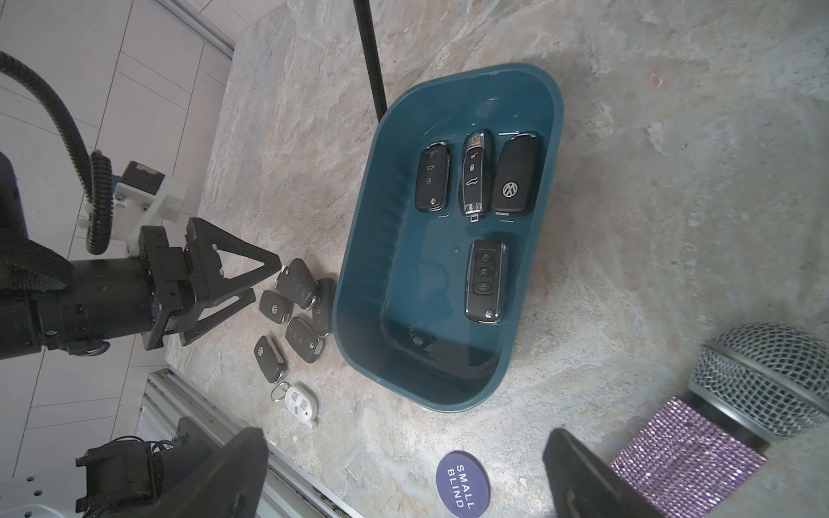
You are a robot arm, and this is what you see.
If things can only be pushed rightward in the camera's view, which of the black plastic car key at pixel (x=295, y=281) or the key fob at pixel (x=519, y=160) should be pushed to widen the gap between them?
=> The key fob.
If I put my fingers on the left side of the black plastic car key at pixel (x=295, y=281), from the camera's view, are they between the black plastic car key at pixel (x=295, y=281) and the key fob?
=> No.
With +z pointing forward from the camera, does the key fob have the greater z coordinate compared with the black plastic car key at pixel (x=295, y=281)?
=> No.
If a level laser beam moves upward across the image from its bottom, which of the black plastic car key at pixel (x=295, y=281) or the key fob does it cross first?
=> The black plastic car key.
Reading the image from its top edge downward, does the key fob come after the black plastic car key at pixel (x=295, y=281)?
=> No.
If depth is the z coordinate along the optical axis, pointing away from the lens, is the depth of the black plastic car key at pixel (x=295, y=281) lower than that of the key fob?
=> No.
